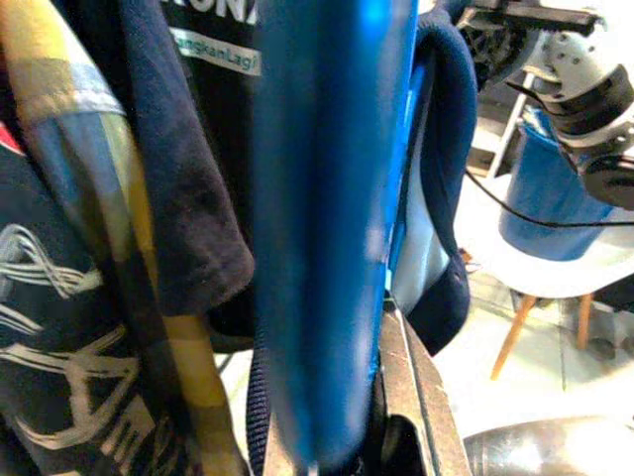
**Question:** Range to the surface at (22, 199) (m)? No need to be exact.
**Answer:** 0.16

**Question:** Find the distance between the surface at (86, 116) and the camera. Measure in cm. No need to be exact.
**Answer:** 16

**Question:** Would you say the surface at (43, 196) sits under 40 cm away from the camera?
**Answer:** yes

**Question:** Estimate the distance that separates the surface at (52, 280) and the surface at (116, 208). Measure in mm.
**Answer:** 42

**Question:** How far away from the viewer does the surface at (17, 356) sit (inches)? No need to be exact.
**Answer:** 7

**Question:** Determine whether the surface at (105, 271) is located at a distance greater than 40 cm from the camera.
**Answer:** no

